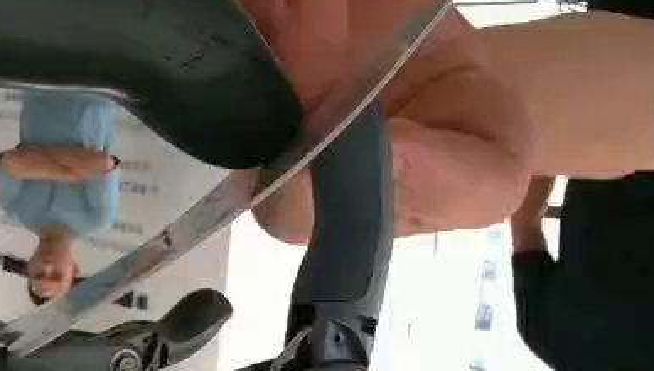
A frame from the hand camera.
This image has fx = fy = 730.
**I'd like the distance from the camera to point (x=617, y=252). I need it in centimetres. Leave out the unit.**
136.1

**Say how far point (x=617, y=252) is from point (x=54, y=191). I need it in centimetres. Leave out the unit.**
209.9

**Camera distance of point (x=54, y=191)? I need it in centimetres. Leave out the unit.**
274.4

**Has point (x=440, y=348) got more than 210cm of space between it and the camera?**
Yep

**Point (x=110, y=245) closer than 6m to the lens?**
Yep

